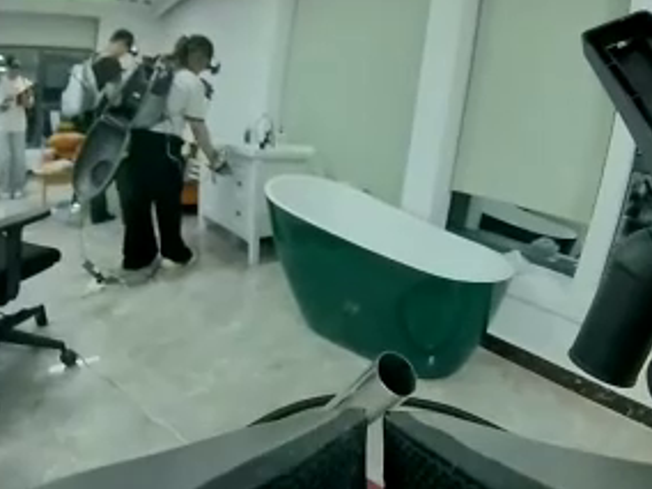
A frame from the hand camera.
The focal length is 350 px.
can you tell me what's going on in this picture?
a few people are standing around a bright room with a white chest of drawers, a freestanding green bathtub with a white inside, and part of an office chair on the left.
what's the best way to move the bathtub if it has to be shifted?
get a couple of people to lift it evenly from underneath rather than dragging it, so the tub and floor don't get scratched.
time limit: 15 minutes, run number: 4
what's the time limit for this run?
the time limit is 15 minutes.
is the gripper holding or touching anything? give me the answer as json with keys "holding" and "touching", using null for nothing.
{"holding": null, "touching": null}
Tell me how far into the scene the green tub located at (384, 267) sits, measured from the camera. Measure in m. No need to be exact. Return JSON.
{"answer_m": 1.3}
